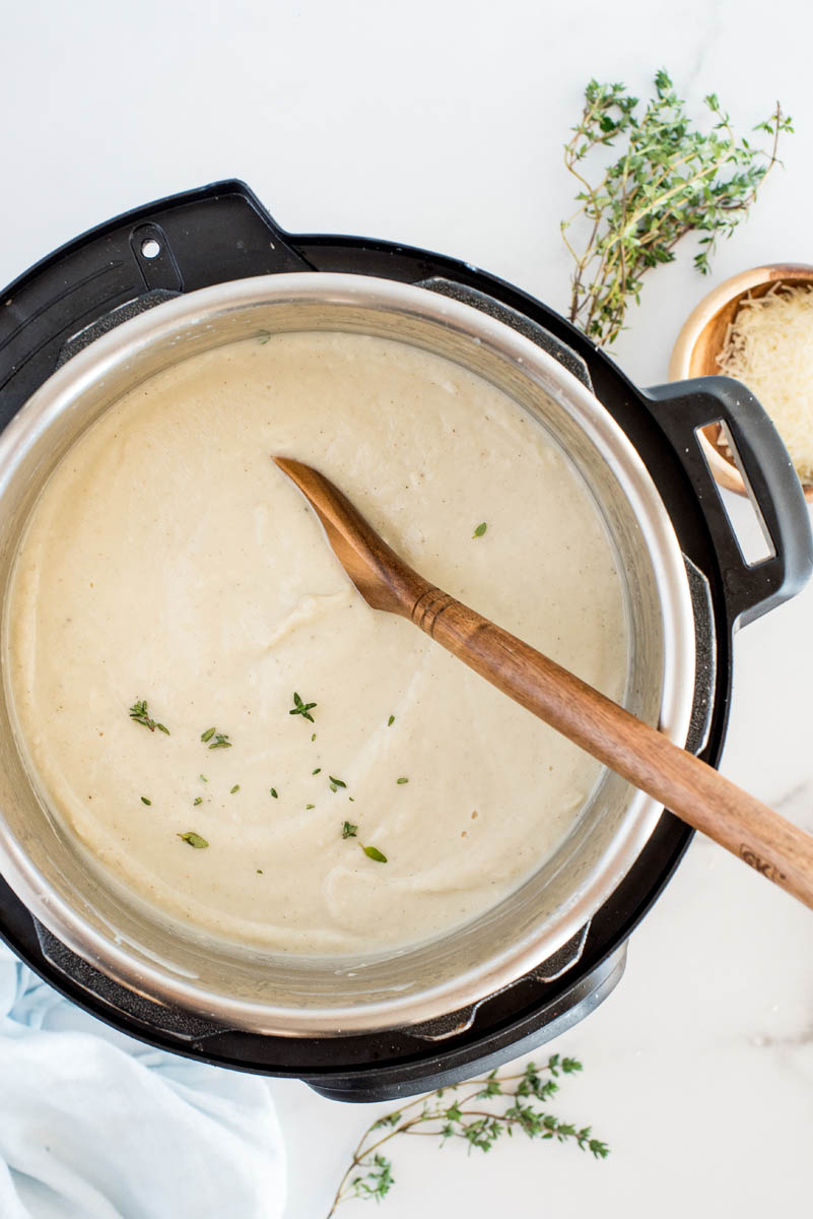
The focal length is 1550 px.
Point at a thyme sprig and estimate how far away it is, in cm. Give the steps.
Position in the image: (654, 191)
Opposite edges: (570, 321), (717, 99)
Span in the image = √((717 - 570)² + (321 - 99)²) = 266 px
Actual span ≈ 9.0 cm
Distance = focal length × actual span / span in the image = 1550 × 9.0 / 266 = 52.4 cm
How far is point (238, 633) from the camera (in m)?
0.495
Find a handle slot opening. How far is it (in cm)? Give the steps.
Position in the image: (740, 504)
Opposite edges: (713, 421), (761, 562)
Span in the image = √((761 - 713)² + (562 - 421)²) = 149 px
Actual span ≈ 5.2 cm
Distance = focal length × actual span / span in the image = 1550 × 5.2 / 149 = 54.1 cm
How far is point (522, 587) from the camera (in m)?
0.492
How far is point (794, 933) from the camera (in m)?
0.565
